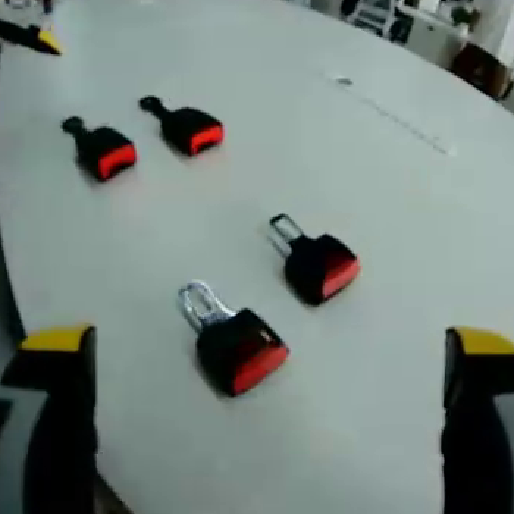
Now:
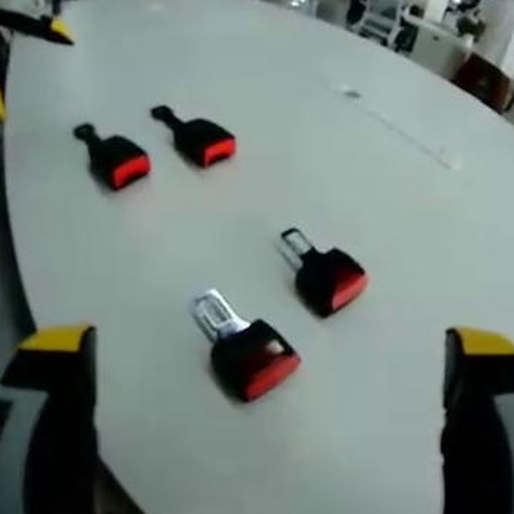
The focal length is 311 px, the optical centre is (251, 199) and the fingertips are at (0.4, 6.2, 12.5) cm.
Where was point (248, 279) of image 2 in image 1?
[236, 267]
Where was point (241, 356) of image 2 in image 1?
[227, 347]
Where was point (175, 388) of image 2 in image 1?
[161, 381]
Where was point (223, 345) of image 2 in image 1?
[209, 336]
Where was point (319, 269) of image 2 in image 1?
[309, 256]
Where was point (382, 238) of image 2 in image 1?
[374, 225]
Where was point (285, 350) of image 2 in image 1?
[273, 340]
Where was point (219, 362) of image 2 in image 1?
[205, 353]
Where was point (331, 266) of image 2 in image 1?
[321, 253]
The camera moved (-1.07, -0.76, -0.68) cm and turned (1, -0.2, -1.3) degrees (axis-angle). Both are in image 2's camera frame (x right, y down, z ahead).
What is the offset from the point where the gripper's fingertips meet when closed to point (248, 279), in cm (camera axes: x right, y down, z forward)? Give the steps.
Same point in image 1: (236, 267)
Lens distortion: small
With the camera's turn undone = (236, 267) rotated by (-1, 0.2, 1.3) degrees = (235, 272)
Parallax in x = 235 - 248 = -13 px
Pixels from centre = 235 - 251 = -16 px
Depth = (focal length * move right - pixels from centre * move ahead) / parallax = (311 * (-1.07) - (-16) * (-0.68)) / (-13) = (-332.77 - 10.88) / (-13) = -343.65 / (-13) = 26.4 cm
Right of the camera: about -0.2 cm
Down from the camera: about 7.0 cm
Offset = (right, down, depth) - fingertips = (-0.2, 7.0, 26.4) - (0.4, 6.2, 12.5) = (-0.6, 0.8, 13.9) cm
Between the fingers? no
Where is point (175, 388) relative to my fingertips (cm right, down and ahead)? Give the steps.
Same point in image 1: (161, 381)
Lens distortion: too large to triangulate
Depth by eye: about 19.0 cm
Right of the camera: about -5.5 cm
Down from the camera: about 13.7 cm
Offset = (right, down, depth) - fingertips = (-5.5, 13.7, 19.0) - (0.4, 6.2, 12.5) = (-5.9, 7.5, 6.5) cm
Between the fingers? no
